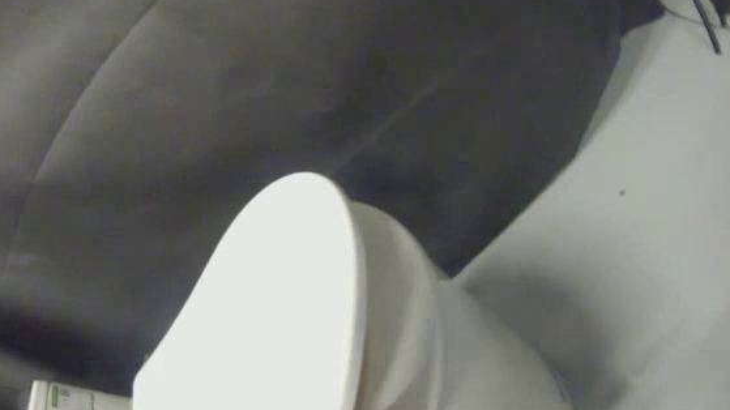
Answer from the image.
The point at (556,303) appears at a camera distance of 0.401 m.
Relative to the camera, the point at (590,159) sits at a depth of 0.479 m.
The straight-line distance between the point at (428,145) and the point at (590,159) is 0.207 m.
The camera is separated from the point at (122,120) by 0.430 m.
Comparing the point at (101,346) with the point at (729,171), the object at greater depth is the point at (101,346).
The point at (428,145) sits 0.499 m from the camera.
The actual distance between the point at (101,346) and the point at (122,120) is close to 0.469 m.
The point at (620,269) has a depth from the camera of 0.367 m.
